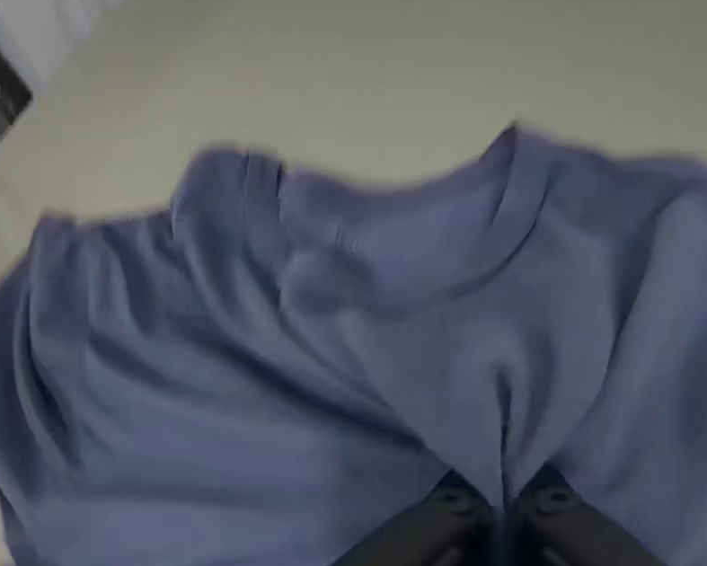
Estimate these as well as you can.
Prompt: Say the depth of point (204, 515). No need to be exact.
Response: 0.19 m

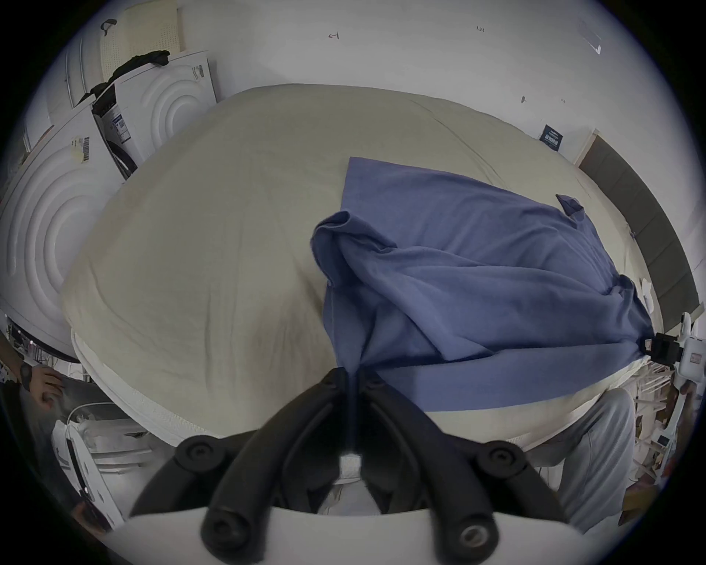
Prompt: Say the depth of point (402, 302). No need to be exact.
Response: 0.14 m

